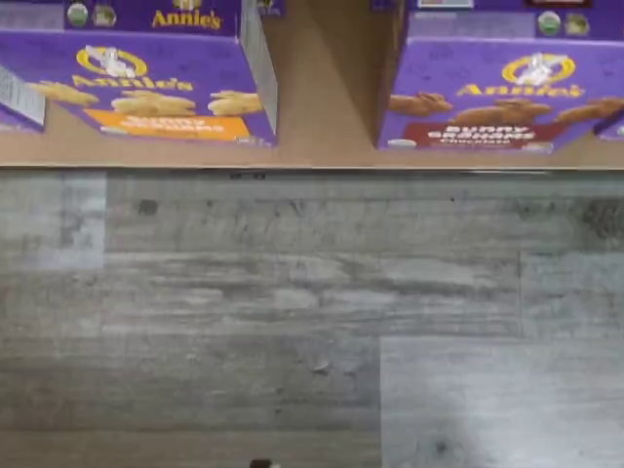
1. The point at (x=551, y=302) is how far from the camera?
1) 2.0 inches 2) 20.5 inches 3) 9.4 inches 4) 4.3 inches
2
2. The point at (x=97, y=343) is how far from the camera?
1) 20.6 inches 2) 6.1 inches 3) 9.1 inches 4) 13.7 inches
1
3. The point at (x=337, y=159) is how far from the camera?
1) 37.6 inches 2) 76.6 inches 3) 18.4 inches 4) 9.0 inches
3
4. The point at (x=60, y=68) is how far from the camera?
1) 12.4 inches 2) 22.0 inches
1
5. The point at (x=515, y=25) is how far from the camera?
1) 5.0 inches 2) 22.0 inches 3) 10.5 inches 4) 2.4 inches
3
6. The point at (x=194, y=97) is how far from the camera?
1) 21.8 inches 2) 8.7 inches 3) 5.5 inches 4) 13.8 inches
4
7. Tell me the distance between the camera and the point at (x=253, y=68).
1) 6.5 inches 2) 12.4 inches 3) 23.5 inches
2
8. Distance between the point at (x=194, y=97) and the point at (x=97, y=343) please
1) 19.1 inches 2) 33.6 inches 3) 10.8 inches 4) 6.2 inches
3
